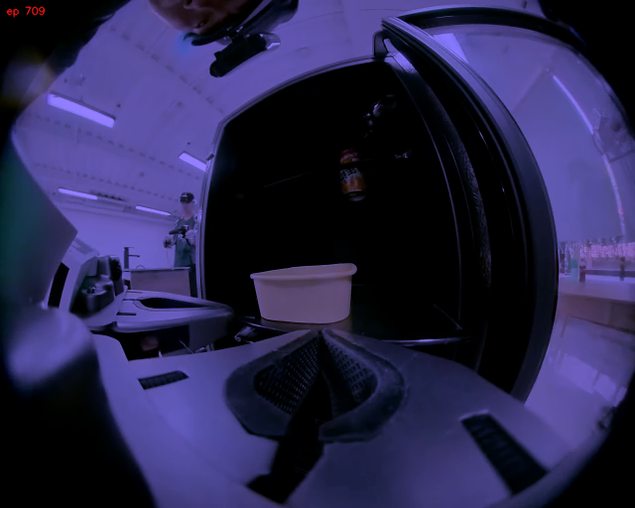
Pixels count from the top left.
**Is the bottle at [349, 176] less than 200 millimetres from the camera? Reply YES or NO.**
NO

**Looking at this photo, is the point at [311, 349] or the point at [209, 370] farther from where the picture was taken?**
point at [311, 349]

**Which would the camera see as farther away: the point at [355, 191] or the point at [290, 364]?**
point at [355, 191]

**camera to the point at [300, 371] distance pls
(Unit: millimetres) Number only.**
76

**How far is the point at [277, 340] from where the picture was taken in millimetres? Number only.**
81

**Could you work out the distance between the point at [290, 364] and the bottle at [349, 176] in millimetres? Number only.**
351

